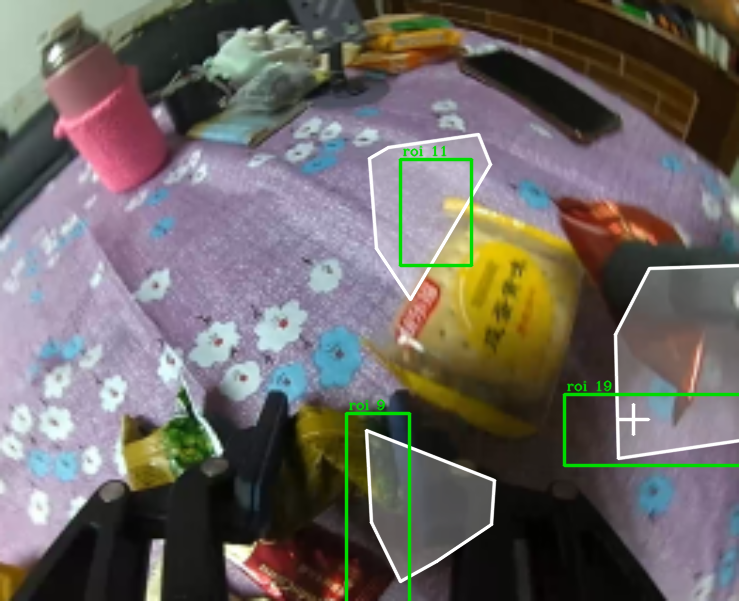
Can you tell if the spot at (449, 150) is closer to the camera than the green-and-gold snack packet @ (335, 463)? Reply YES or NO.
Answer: NO
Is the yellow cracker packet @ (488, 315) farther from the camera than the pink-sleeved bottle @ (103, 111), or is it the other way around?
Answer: the pink-sleeved bottle
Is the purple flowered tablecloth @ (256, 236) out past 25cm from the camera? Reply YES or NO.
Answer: NO
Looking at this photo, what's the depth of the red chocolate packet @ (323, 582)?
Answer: Its depth is about 9.3cm.
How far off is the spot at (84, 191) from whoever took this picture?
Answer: Maybe 28.5cm.
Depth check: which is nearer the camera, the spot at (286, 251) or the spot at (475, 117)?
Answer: Going with the spot at (286, 251).
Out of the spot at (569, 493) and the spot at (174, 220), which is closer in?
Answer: The spot at (569, 493), it seems.
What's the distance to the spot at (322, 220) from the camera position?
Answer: The camera is 18.8cm from the spot at (322, 220).
